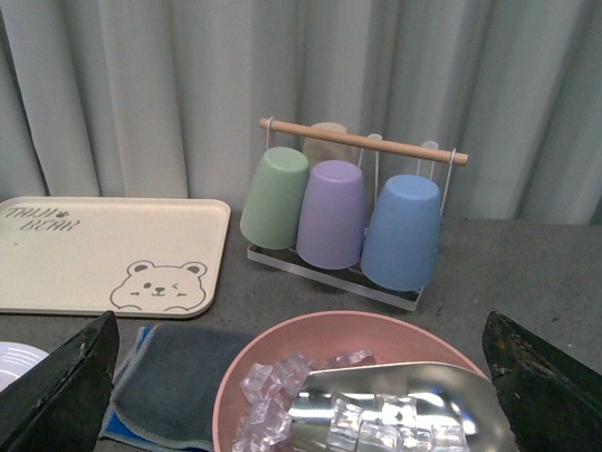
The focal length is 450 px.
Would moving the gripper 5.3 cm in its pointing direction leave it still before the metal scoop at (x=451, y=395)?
Yes

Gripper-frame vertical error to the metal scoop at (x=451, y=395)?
18.4 cm down

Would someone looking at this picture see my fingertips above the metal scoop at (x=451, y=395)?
Yes

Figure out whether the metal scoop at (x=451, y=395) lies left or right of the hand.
right

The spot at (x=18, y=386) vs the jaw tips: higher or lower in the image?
Lower

